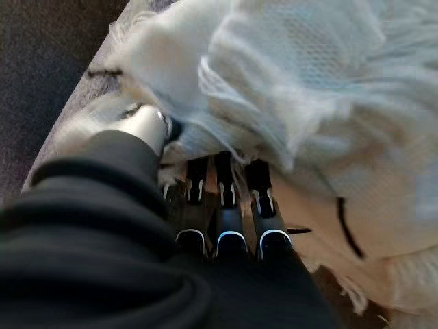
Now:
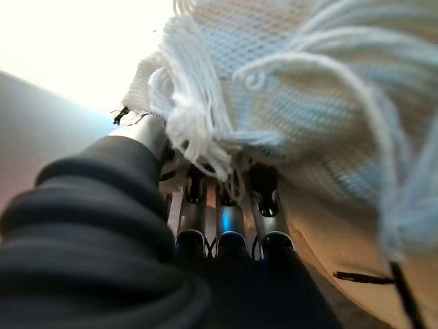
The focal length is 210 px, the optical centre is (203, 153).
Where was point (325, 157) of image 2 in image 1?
moved
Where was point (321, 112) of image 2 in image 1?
moved
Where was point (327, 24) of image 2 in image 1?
out of view
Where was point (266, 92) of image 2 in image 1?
moved
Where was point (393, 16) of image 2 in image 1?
out of view
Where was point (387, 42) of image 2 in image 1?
out of view
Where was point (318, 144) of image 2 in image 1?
moved
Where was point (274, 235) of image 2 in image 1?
on the gripper
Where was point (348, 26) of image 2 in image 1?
out of view
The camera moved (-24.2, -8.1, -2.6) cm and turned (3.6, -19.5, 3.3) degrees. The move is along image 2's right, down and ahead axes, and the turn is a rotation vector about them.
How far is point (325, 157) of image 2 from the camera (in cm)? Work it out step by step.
Match in image 1: it moved, so can't triangulate
Depth ≈ 8.2 cm
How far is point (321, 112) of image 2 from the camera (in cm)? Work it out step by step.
Match in image 1: it moved, so can't triangulate
Depth ≈ 7.2 cm
